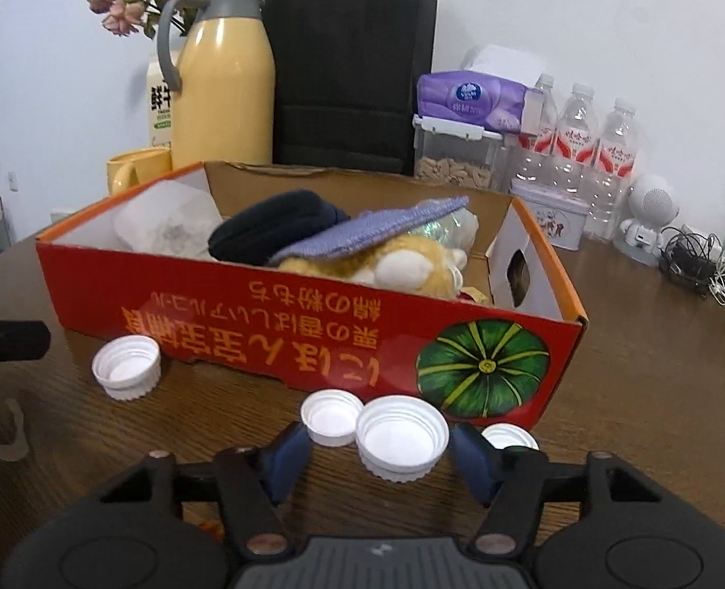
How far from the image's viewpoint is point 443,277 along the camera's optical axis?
17.6cm

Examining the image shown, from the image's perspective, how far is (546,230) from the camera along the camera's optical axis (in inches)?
17.47

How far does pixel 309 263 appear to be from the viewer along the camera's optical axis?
0.19m

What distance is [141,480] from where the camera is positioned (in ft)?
0.24

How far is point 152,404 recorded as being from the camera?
178mm

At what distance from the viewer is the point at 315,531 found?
0.13 meters

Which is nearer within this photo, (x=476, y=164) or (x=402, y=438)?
(x=402, y=438)

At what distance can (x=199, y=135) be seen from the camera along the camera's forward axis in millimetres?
417

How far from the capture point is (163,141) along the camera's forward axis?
532mm

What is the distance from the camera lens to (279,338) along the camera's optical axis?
0.18m

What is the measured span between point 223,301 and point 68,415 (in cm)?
11.5

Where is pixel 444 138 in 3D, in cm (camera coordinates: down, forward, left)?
(-19.3, 44.0, -9.6)

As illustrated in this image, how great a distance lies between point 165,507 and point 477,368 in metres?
0.14

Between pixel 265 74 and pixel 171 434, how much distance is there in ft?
1.41

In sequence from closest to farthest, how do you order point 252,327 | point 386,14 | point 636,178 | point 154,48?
point 252,327
point 386,14
point 636,178
point 154,48

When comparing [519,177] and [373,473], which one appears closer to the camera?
[373,473]

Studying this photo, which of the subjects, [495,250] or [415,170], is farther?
[415,170]

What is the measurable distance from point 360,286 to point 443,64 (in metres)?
0.52

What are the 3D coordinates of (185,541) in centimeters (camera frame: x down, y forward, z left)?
(3.9, 4.9, 3.0)

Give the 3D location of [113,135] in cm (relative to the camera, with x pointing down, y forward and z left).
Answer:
(-42.5, 78.5, 63.6)

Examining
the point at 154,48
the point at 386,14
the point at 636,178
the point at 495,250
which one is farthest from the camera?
the point at 154,48

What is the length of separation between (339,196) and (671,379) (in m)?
0.34

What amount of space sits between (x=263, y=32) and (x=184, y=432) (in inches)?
18.62
